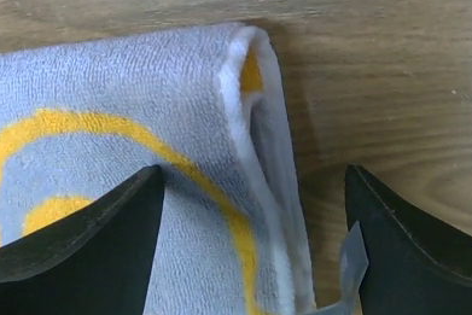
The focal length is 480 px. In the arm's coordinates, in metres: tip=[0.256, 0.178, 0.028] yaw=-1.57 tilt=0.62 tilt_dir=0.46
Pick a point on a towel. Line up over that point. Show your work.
Towel: at (0, 144)
Going straight down, the gripper lands at: (252, 178)
Offset right in the picture ≈ -0.088 m
Offset up in the picture ≈ 0.007 m
Picture right, in the arm's axes = (cos(yaw), sin(yaw)) = (cos(-1.57), sin(-1.57)) = (0.001, -1.000)
Picture up, in the arm's axes = (-sin(yaw), cos(yaw)) = (1.000, 0.001)
Move = offset right × picture right + offset up × picture up = -0.088 × (0.001, -1.000) + 0.007 × (1.000, 0.001) = (0.007, 0.088) m
Goal = tip + move = (0.256, 0.178) + (0.007, 0.088) = (0.263, 0.266) m
Distance to move = √(0.007² + 0.088²) = 0.088 m
Already lined up (within 0.02 m)? 0.088 ≥ 0.02, so no
